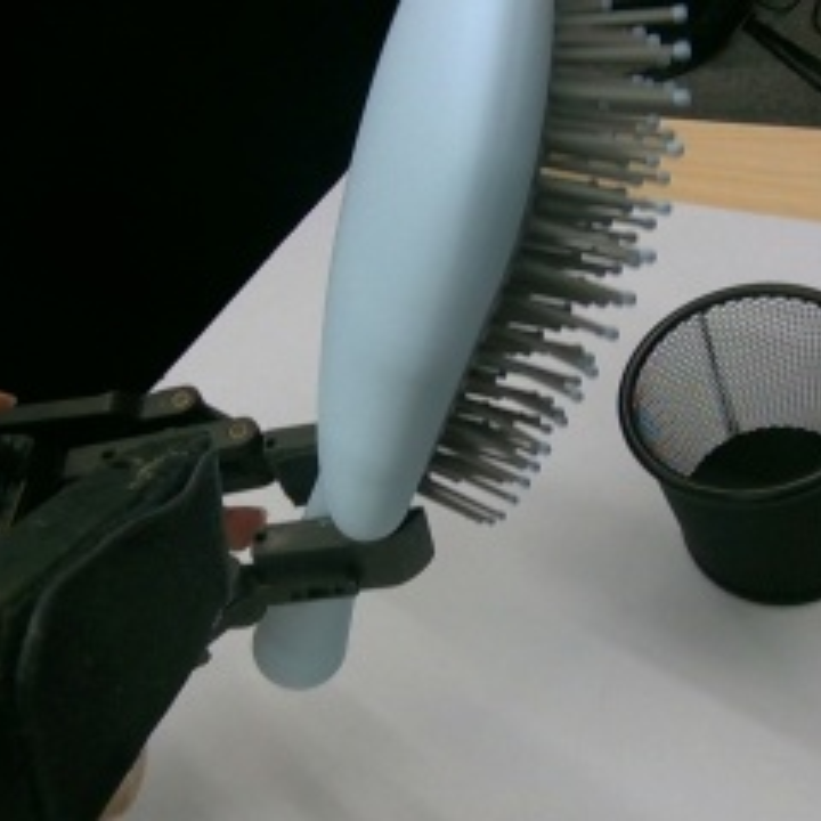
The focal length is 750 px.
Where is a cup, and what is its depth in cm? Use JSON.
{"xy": [757, 381], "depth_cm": 31.2}
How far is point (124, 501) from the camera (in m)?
0.068
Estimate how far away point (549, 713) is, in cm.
31.1
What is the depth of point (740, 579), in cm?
29.2
